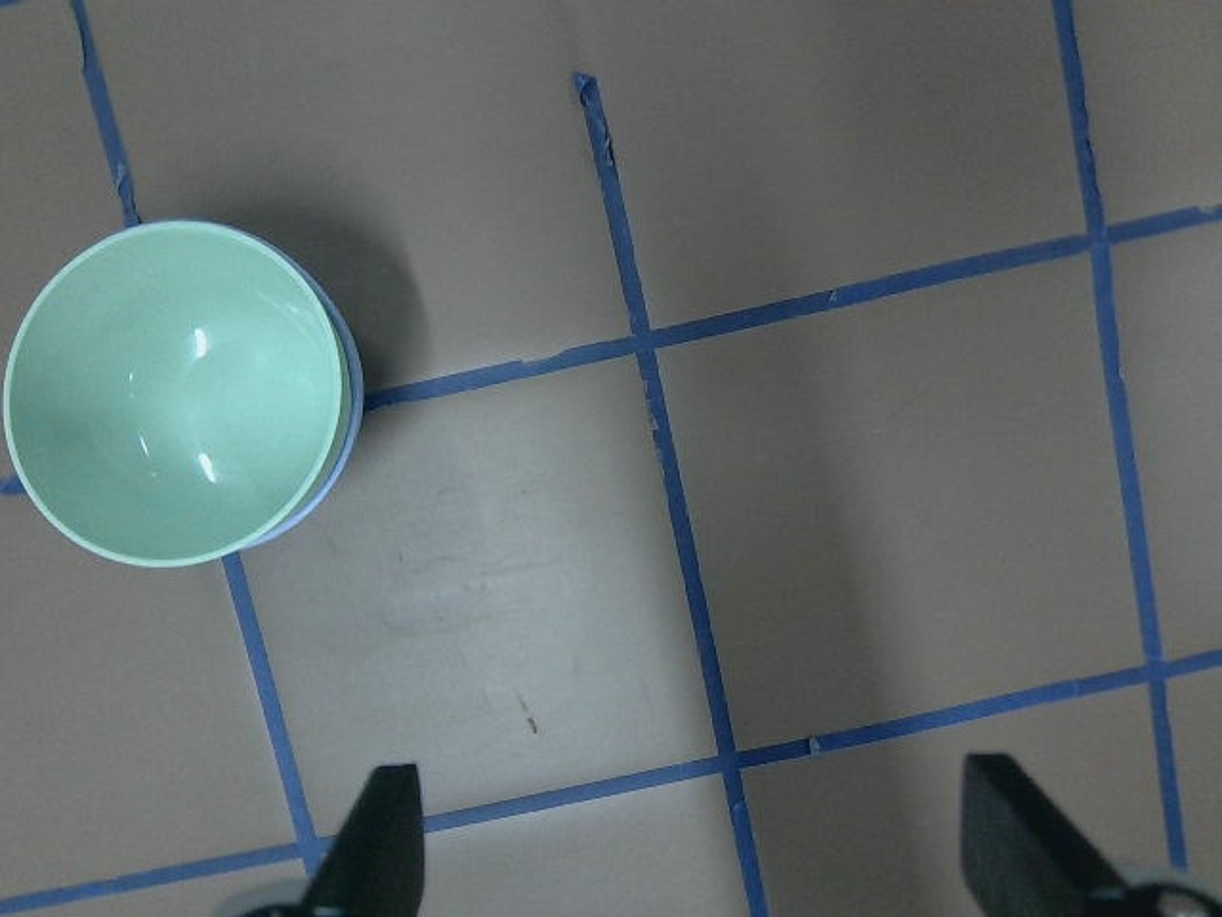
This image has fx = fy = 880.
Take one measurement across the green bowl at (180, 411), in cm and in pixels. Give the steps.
Real span ~ 14.5 cm
Opposite edges: (108, 239), (238, 547)
Span in pixels = sqrt((238 - 108)**2 + (547 - 239)**2) = 334 px
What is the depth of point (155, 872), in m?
0.50
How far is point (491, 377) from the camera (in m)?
0.46
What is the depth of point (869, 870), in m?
0.50
